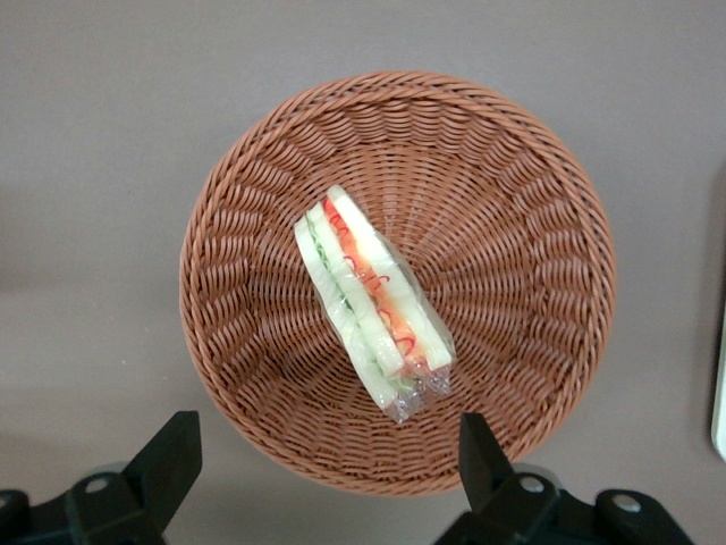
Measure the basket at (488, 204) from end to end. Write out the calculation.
Physical span ≈ 28.8 cm
Opposite edges: (180, 283), (614, 283)
Span in the image = 614 - 180 = 434 px
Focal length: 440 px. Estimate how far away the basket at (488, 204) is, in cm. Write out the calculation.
Distance from the camera = focal length * physical span / span in the image = 440 * 28.8 / 434 = 29.2 cm
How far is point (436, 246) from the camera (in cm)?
32.9
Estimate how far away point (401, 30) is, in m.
0.316
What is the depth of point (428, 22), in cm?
31.4
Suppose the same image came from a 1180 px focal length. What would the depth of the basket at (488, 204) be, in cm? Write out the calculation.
Distance from the camera = focal length * physical span / span in the image = 1180 * 28.8 / 434 = 78.3 cm
